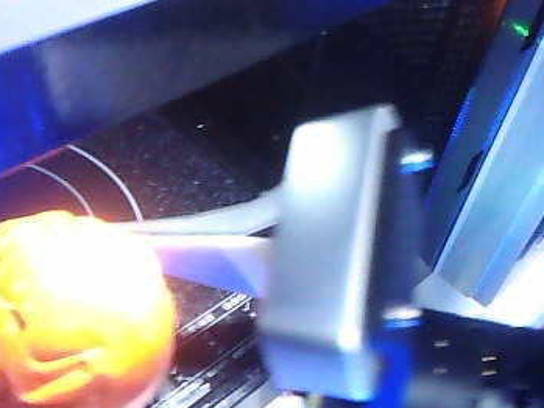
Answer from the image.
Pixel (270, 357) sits 14.9 cm from the camera.
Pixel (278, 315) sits 14.6 cm from the camera.
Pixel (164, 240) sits 24.7 cm from the camera.
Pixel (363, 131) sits 16.4 cm from the camera.
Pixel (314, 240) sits 15.3 cm from the camera.
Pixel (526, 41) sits 26.8 cm from the camera.
